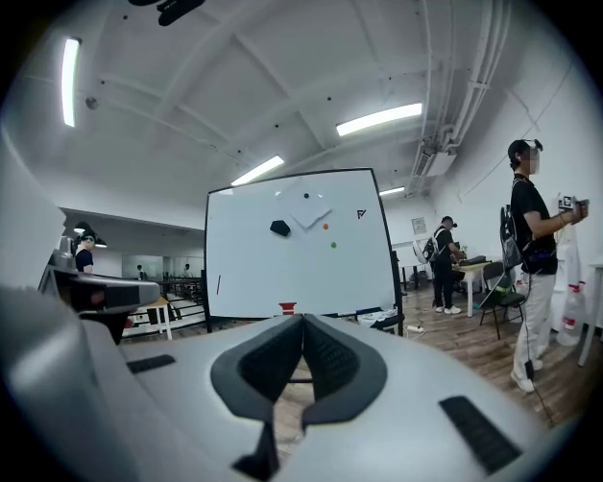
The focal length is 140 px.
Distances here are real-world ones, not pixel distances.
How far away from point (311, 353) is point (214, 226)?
1040 millimetres

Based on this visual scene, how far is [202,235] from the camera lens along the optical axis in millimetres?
4108

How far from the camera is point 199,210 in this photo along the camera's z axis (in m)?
3.538

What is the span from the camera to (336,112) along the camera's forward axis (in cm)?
210.8

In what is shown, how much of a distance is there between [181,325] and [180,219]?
2.442m

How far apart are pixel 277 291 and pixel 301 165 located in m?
3.301

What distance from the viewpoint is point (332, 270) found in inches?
31.64

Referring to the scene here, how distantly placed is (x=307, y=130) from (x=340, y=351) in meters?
3.340

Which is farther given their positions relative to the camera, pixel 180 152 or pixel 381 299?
pixel 180 152

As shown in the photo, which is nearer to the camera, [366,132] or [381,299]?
[381,299]

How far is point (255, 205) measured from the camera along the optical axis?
0.910 m

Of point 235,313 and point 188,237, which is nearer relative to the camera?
point 235,313

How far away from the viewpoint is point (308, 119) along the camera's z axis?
225.3cm

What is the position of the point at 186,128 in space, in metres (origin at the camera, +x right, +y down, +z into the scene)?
(-2.210, -2.178, 1.954)

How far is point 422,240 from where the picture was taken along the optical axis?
3.994m

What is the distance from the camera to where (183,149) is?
2306 mm

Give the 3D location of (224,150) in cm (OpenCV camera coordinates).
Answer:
(-171.4, -201.6, 271.7)

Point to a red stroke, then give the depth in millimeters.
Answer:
(218, 287), 841 millimeters
